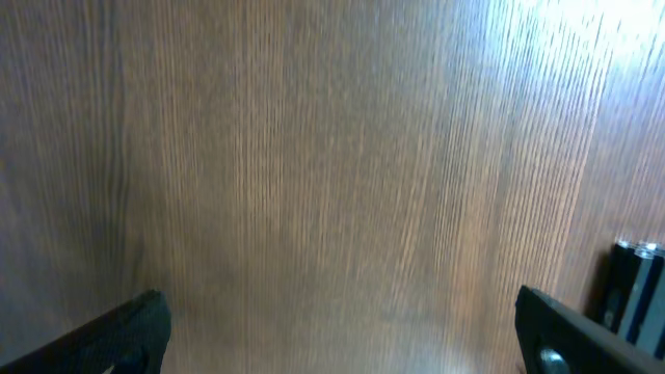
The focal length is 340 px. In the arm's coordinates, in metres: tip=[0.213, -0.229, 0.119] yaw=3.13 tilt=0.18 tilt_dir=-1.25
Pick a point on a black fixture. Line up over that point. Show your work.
Black fixture: at (629, 296)
Going straight down, the gripper lands at: (342, 189)
Offset right in the image ~ 0.183 m
Offset up in the image ~ -0.062 m
Image right, in the arm's axes = (cos(yaw), sin(yaw)) = (cos(3.13), sin(3.13)) = (-1.000, 0.012)
Image up, in the arm's axes = (-sin(yaw), cos(yaw)) = (-0.012, -1.000)
Move = offset right * image right + offset up * image up = 0.183 * (-1.000, 0.012) + (-0.062) * (-0.012, -1.000) = (-0.182, 0.064) m
Goal = tip + move = (0.213, -0.229) + (-0.182, 0.064) = (0.031, -0.165) m
Length of the move = sqrt((-0.182)**2 + 0.064**2) = 0.193 m
Lined up before moving (within 0.02 m)? 0.193 >= 0.02, so no
